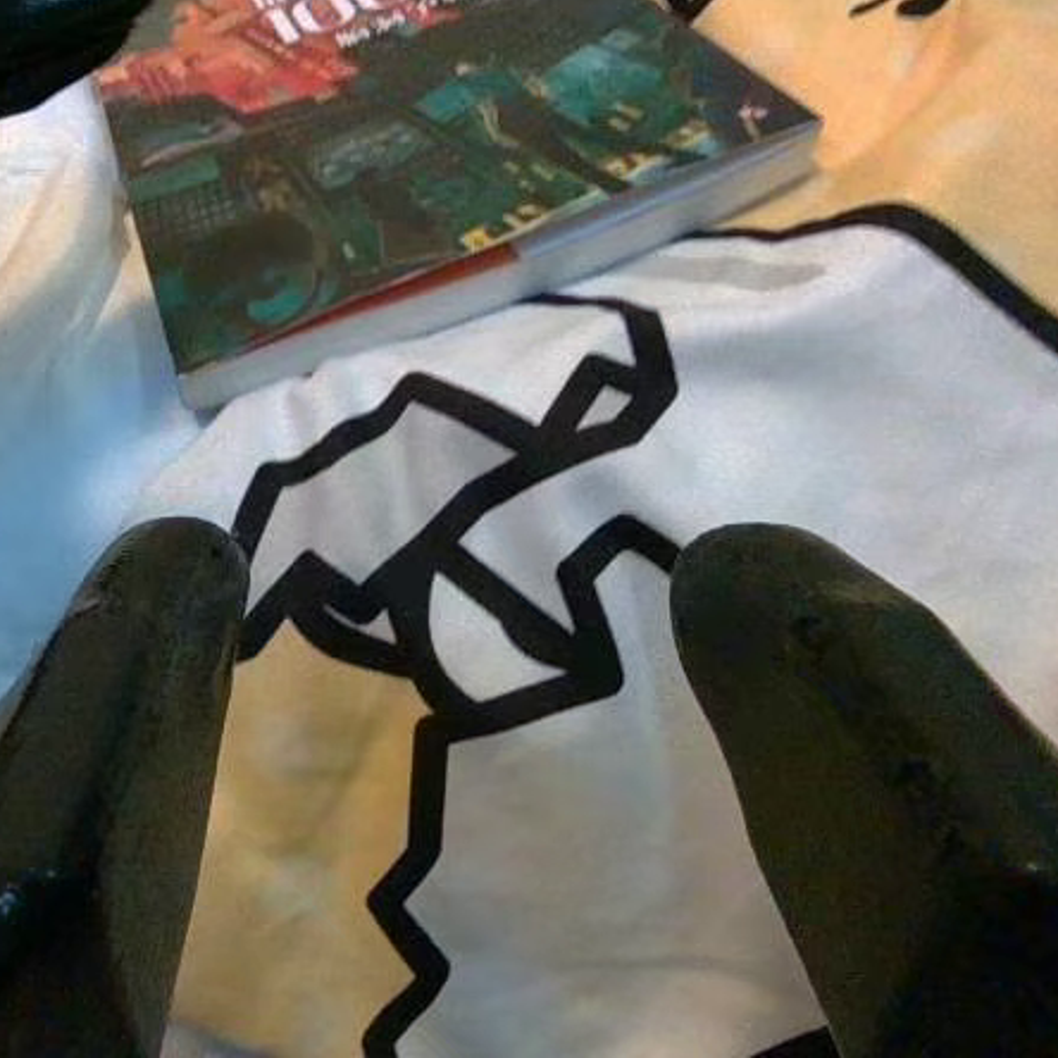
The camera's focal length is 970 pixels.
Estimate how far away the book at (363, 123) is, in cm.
23.3
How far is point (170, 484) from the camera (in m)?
0.18
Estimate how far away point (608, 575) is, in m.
0.16
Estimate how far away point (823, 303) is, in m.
0.17
